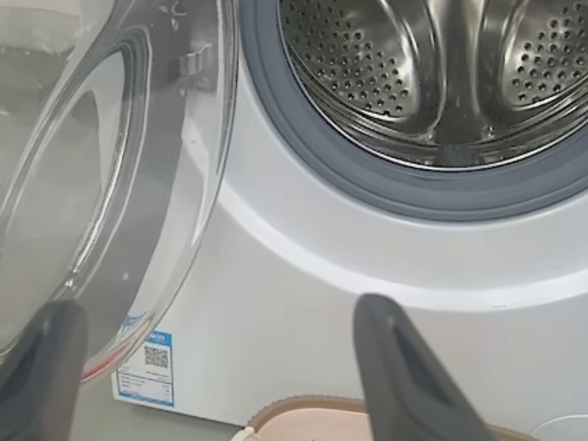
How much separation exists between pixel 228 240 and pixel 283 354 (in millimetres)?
132

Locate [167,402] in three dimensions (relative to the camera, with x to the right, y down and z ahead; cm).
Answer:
(-13.4, 19.4, 70.9)

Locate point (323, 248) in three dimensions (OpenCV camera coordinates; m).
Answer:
(0.024, 0.026, 0.591)

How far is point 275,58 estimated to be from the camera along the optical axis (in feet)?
1.674

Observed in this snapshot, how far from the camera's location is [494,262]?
57.2 centimetres

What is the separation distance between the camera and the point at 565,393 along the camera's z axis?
0.605 metres

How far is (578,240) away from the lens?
54.9 centimetres

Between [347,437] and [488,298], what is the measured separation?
0.168 metres

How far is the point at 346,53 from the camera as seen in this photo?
0.826 m

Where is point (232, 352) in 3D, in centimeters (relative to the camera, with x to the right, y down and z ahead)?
(-6.0, 12.9, 65.3)

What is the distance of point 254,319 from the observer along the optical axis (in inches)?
24.68

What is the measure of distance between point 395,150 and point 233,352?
9.63 inches

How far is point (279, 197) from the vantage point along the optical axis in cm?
57.3

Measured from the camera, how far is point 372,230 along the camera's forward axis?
57.8cm

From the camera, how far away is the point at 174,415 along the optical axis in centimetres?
73.2
